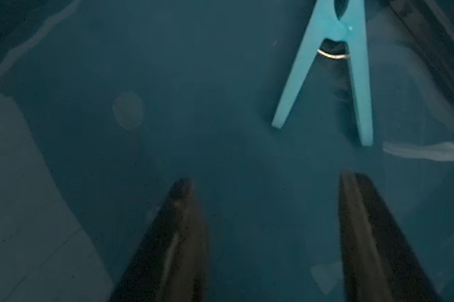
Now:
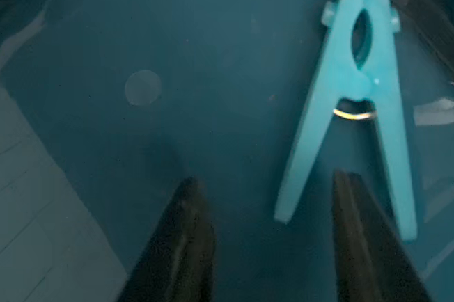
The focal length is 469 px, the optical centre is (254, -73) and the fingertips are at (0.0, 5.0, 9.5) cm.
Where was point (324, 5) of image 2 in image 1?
out of view
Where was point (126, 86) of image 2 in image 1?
[167, 21]
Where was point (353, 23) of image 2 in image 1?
out of view
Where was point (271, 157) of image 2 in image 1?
[272, 84]
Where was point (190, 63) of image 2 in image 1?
[215, 8]
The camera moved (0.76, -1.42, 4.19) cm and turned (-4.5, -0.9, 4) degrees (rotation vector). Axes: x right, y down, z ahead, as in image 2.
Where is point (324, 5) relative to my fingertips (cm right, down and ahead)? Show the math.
Same point in image 1: out of view, so can't triangulate
Depth ≈ 10.6 cm
Right of the camera = (x - centre x) · depth / focal length = (324 - 254) · 10.6 / 469 = 1.6 cm
Down from the camera = (y - centre y) · depth / focal length = (5 - (-73)) · 10.6 / 469 = 1.8 cm
From the fingertips = (right, down, depth) - fingertips = (1.6, 1.8, 10.6) - (0.0, 5.0, 9.5) = (1.6, -3.2, 1.1) cm
Between the fingers? no
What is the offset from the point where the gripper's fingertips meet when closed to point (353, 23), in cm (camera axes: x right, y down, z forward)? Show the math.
Same point in image 1: out of view, so can't triangulate
Depth ≈ 10.2 cm
Right of the camera = (x - centre x) · depth / focal length = (353 - 254) · 10.2 / 469 = 2.2 cm
Down from the camera = (y - centre y) · depth / focal length = (23 - (-73)) · 10.2 / 469 = 2.1 cm
From the fingertips = (right, down, depth) - fingertips = (2.2, 2.1, 10.2) - (0.0, 5.0, 9.5) = (2.2, -2.9, 0.7) cm
Between the fingers? no
